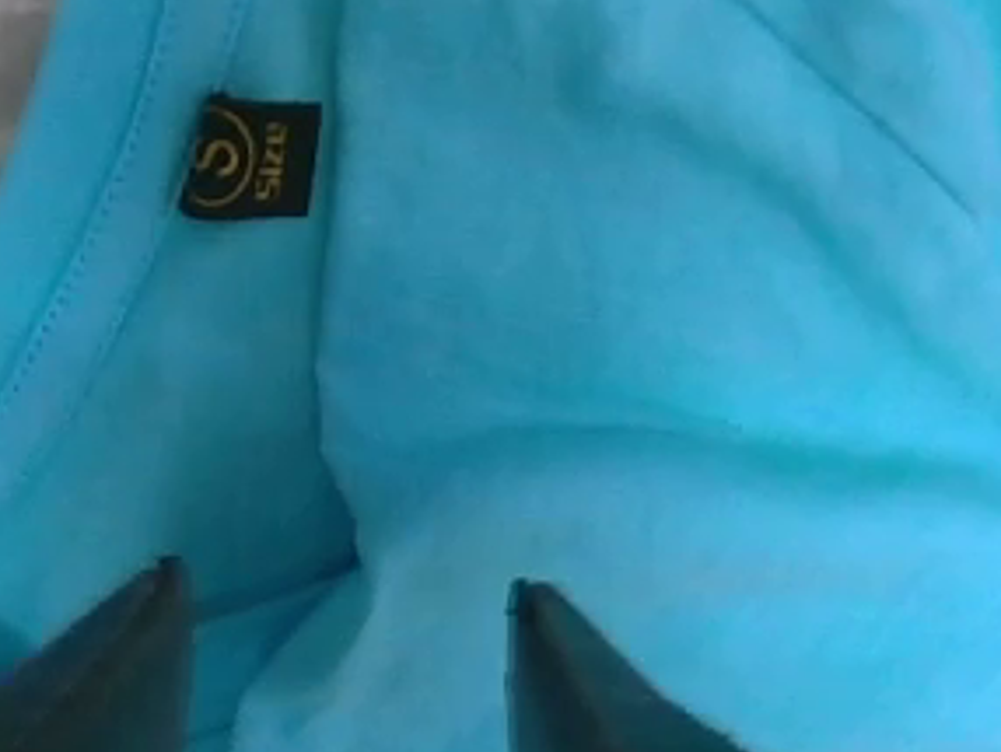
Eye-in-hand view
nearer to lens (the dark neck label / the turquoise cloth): The dark neck label.
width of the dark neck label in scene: 0.016 m.
